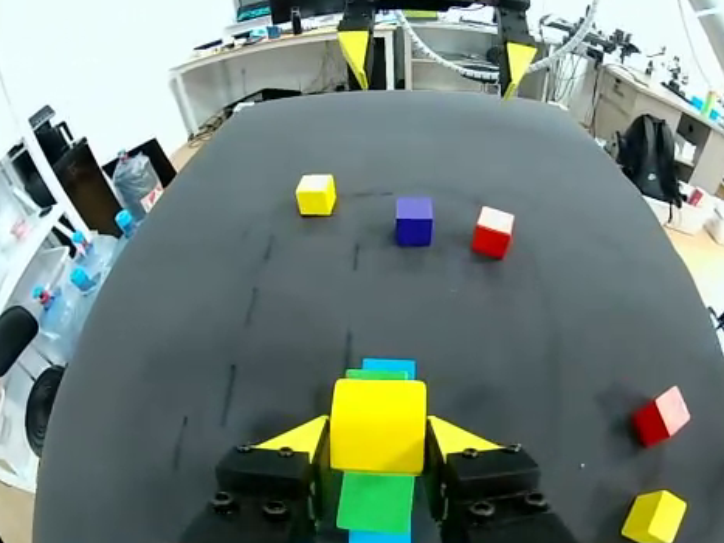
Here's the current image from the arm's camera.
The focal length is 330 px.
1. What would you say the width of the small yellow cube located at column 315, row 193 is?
Roughly 1.5 inches.
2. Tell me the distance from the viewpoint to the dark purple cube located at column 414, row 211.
Roughly 10.4 inches.
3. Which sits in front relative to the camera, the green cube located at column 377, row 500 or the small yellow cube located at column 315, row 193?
I'd say the green cube.
